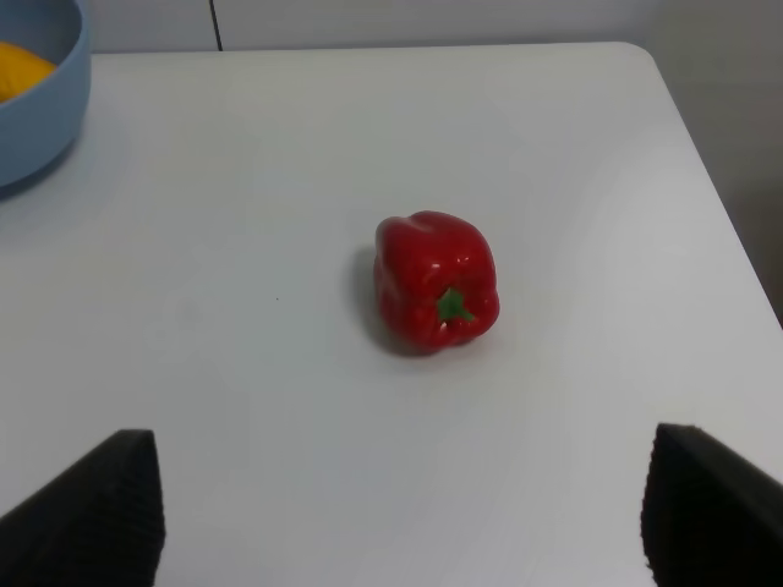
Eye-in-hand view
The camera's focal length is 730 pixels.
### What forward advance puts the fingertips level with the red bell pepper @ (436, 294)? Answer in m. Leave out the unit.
0.304

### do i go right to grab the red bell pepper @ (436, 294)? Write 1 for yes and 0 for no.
1

